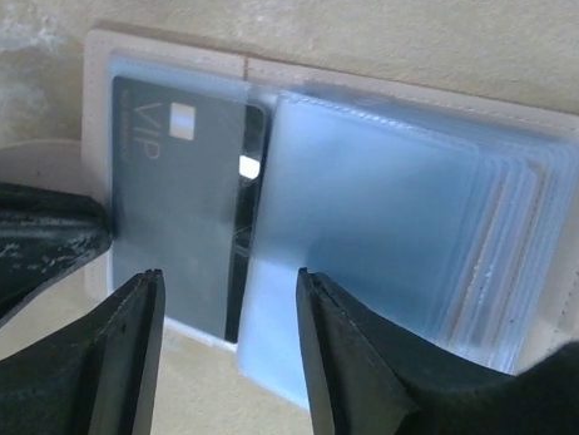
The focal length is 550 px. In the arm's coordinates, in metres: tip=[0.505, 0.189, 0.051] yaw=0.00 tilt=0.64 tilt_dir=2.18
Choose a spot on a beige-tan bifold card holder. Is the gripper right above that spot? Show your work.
Beige-tan bifold card holder: pixel (273, 168)
Where the gripper would land: (257, 232)
Offset right in the picture ≈ 0.004 m
Offset up in the picture ≈ 0.021 m
Picture right, in the arm's axes = (cos(yaw), sin(yaw)) = (cos(0.00), sin(0.00)) = (1.000, 0.000)
Picture up, in the arm's axes = (-sin(yaw), cos(yaw)) = (0.000, 1.000)
Move = offset right * picture right + offset up * picture up = 0.004 * (1.000, 0.000) + 0.021 * (0.000, 1.000) = (0.004, 0.021) m
Goal = tip + move = (0.505, 0.189) + (0.004, 0.021) = (0.509, 0.210) m
Distance to move = sqrt(0.004^2 + 0.021^2) = 0.021 m
Lined up (within 0.02 m)? 0.021 >= 0.02, so no
